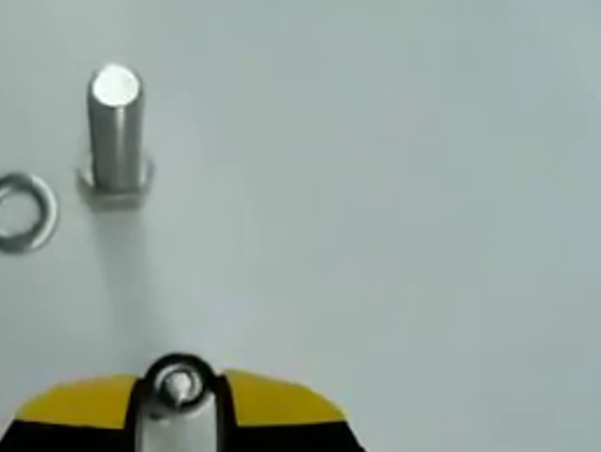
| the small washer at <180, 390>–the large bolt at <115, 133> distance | 8.8 cm |
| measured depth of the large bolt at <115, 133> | 15.8 cm |
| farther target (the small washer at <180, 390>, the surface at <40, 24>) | The surface at <40, 24> |
